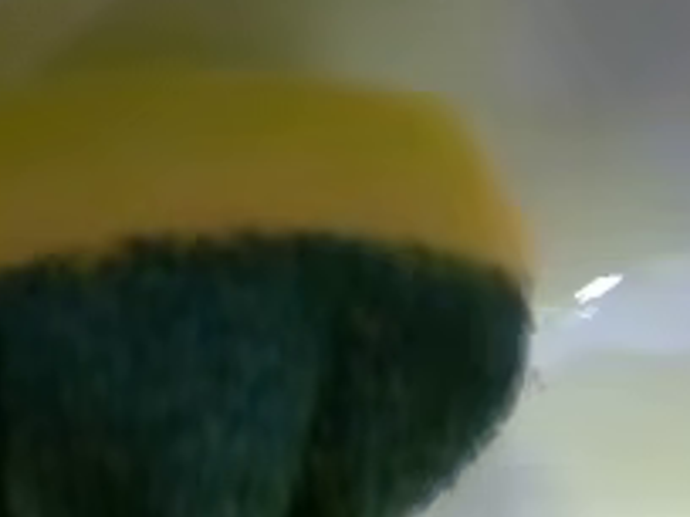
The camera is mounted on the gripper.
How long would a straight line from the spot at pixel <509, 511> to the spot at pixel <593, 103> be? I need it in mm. 43 millimetres.
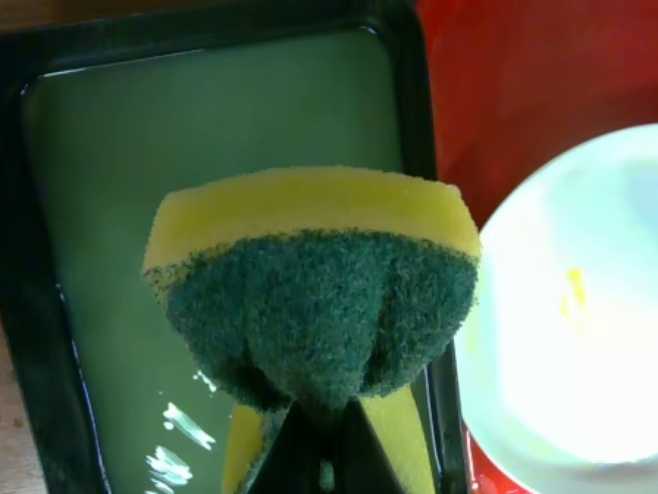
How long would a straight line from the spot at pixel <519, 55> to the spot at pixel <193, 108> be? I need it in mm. 150 millimetres.
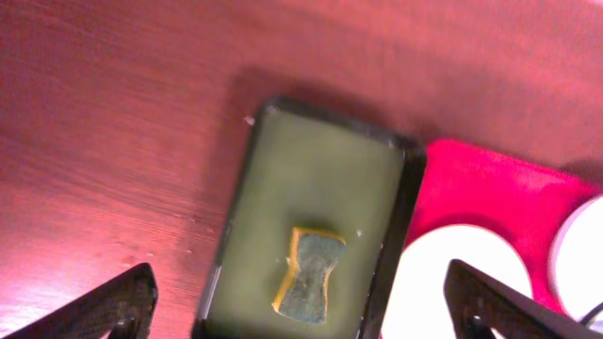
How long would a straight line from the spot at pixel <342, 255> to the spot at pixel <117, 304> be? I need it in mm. 296 millimetres.
